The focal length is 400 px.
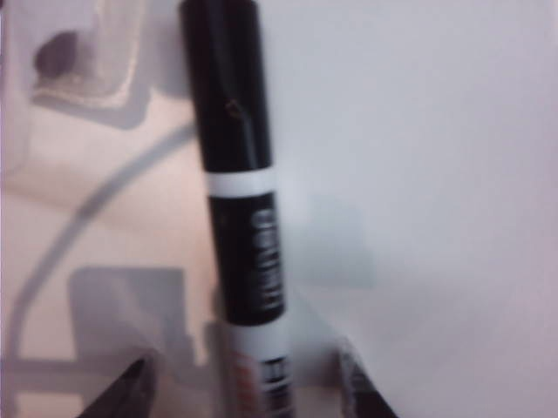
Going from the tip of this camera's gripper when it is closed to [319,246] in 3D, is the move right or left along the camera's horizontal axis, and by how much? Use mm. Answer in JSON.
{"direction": "right", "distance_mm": 18}

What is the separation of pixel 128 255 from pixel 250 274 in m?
0.033

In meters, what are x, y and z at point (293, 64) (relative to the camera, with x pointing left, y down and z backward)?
(-0.002, -0.031, -0.084)

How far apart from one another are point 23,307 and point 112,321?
24mm

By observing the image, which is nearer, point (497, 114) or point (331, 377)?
point (497, 114)

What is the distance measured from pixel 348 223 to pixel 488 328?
45 millimetres

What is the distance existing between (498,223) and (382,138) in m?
0.034

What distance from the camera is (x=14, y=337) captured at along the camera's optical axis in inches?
4.21

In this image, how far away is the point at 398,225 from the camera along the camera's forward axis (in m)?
0.093

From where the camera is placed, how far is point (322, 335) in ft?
0.336

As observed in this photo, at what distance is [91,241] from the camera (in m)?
0.098

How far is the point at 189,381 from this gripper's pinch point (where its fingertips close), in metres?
0.021

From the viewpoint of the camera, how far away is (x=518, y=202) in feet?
0.296

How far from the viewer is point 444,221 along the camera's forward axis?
92mm

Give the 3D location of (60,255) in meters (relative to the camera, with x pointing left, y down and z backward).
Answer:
(0.056, 0.012, -0.100)

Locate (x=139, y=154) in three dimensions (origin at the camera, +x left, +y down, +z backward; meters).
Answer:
(0.033, -0.012, -0.091)

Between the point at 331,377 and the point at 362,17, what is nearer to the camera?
the point at 362,17

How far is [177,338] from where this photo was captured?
4.11 inches

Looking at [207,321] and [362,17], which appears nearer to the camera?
[362,17]

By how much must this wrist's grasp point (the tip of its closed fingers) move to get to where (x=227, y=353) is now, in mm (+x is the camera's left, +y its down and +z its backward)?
(6, 1, -7)

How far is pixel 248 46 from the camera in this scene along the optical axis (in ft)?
0.261

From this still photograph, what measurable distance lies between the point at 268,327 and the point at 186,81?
0.059 meters

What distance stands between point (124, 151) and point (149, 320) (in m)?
0.044

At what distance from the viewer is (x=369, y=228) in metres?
0.094
